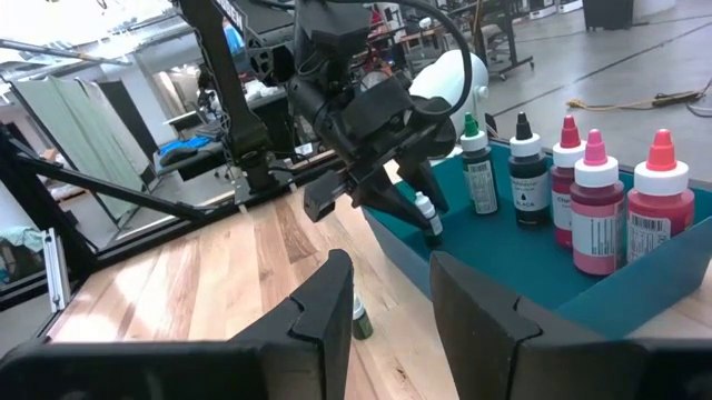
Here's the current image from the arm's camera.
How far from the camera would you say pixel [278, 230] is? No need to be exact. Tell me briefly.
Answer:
Approximately 23 in.
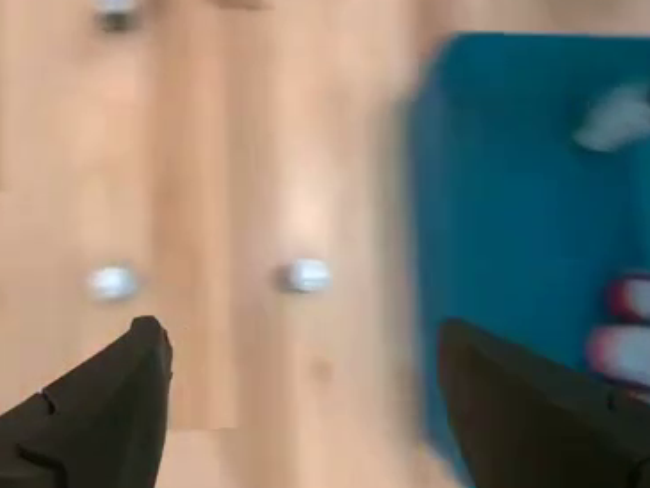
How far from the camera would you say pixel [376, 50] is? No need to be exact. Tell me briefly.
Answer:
Approximately 16 in.
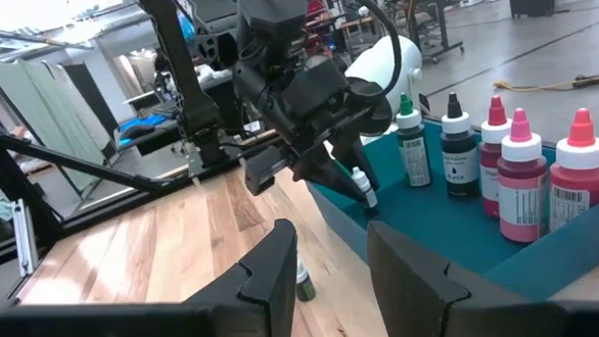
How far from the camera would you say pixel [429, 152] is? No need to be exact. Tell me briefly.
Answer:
Approximately 18 in.
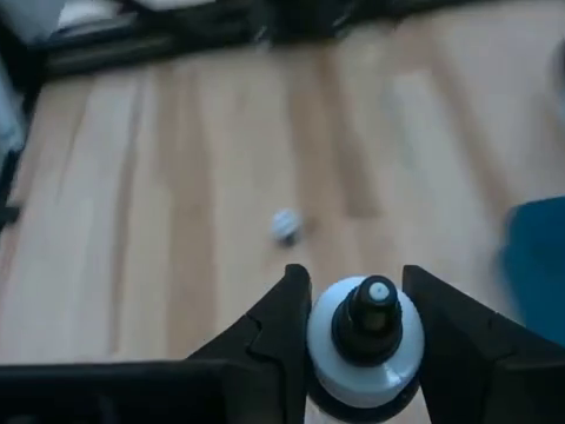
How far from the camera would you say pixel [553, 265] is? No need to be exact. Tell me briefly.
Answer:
Approximately 13 in.
